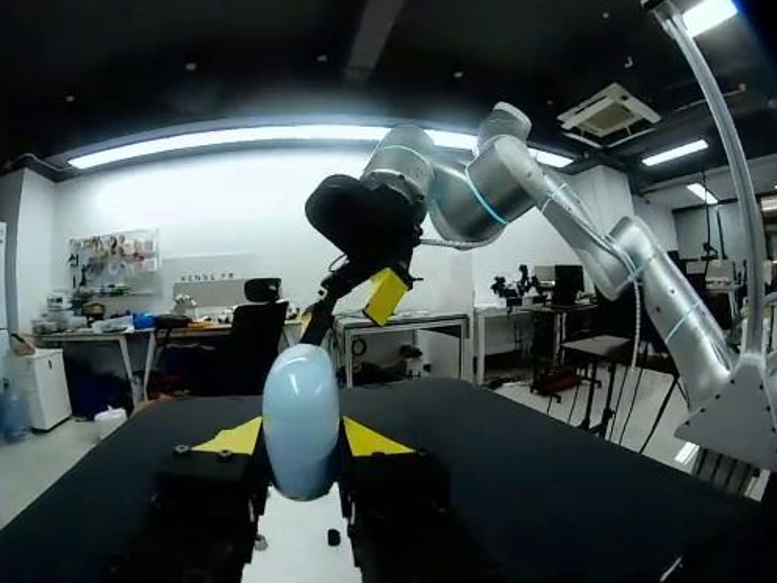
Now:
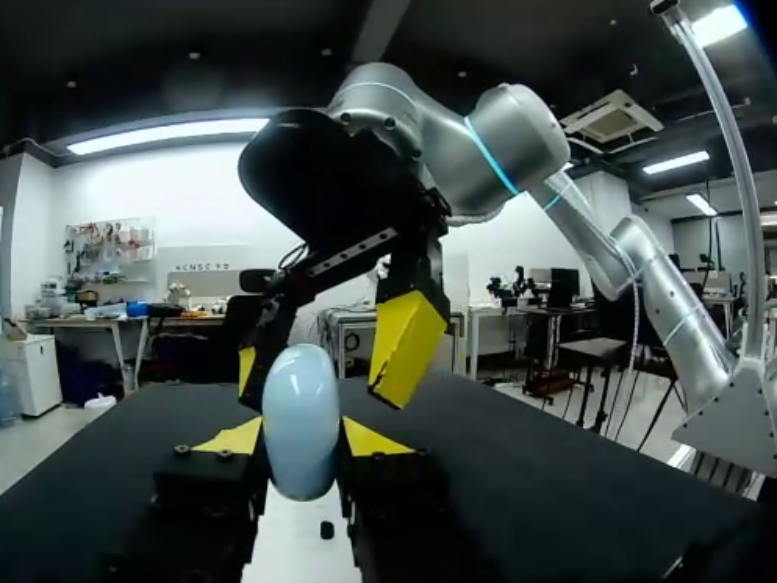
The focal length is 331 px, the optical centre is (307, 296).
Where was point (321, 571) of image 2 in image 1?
[325, 573]
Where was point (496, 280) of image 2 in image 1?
[500, 280]
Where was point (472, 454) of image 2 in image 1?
[473, 457]
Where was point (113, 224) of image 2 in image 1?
[117, 237]
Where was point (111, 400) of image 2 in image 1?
[121, 413]
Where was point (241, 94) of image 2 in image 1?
[239, 104]
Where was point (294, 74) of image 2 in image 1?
[291, 81]
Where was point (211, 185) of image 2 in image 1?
[213, 196]
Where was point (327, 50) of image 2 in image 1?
[323, 57]
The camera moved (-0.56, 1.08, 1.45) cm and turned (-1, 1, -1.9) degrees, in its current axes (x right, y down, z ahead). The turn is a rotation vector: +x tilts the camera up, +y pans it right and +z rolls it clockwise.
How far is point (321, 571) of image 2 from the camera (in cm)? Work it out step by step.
Same point in image 1: (325, 573)
Lens distortion: too large to triangulate
Depth by eye ~ 16.6 cm
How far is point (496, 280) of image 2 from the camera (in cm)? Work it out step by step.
Same point in image 1: (500, 280)
Lens distortion: too large to triangulate
Depth by eye ~ 276.7 cm
